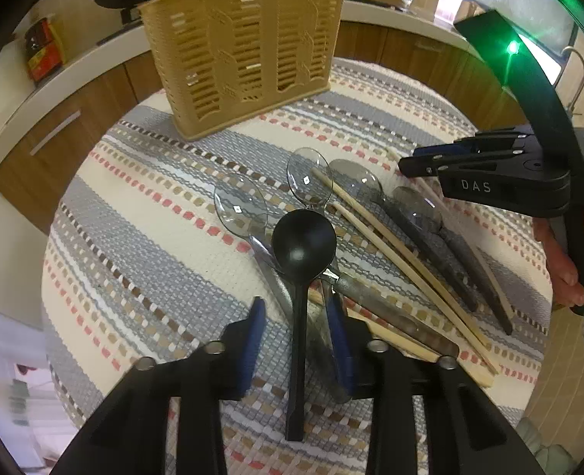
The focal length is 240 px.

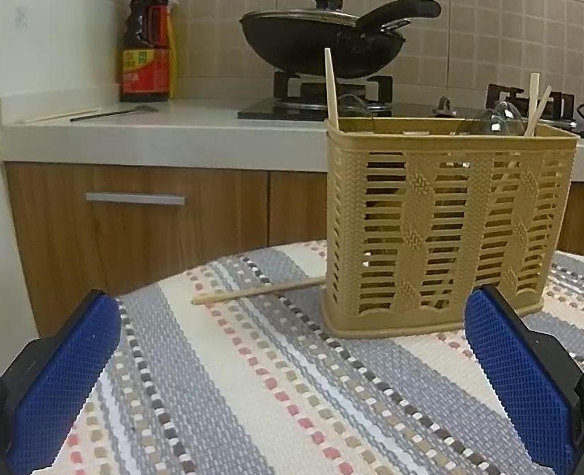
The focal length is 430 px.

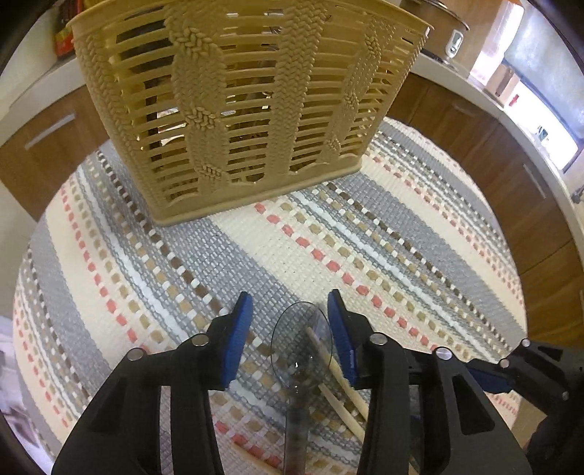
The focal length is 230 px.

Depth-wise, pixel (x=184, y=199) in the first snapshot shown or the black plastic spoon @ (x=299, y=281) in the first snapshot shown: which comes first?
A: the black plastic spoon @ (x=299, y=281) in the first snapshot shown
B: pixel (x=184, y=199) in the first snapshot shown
A
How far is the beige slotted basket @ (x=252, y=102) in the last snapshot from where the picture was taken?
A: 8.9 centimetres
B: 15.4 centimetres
A
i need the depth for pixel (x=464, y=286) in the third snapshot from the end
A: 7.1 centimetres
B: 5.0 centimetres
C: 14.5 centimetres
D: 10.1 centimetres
C
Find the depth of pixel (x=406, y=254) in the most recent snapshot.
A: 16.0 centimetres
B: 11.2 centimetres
A
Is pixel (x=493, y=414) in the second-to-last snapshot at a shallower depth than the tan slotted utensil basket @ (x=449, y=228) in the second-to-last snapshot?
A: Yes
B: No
A
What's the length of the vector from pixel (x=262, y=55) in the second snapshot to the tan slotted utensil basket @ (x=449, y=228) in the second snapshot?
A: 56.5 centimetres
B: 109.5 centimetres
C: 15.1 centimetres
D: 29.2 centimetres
A
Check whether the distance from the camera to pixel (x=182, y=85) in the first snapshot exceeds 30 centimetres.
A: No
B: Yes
A
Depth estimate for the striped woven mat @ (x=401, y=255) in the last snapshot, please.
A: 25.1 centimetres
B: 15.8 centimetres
B
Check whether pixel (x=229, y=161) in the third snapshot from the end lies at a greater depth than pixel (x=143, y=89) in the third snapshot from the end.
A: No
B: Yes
A
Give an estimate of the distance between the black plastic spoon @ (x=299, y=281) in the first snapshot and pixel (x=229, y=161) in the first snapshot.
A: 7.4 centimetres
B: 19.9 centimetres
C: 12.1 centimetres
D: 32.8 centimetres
C
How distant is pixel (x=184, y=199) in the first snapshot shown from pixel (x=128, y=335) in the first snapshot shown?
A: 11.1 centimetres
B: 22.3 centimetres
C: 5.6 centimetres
A
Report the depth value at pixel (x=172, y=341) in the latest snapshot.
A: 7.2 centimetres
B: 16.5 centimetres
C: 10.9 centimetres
C
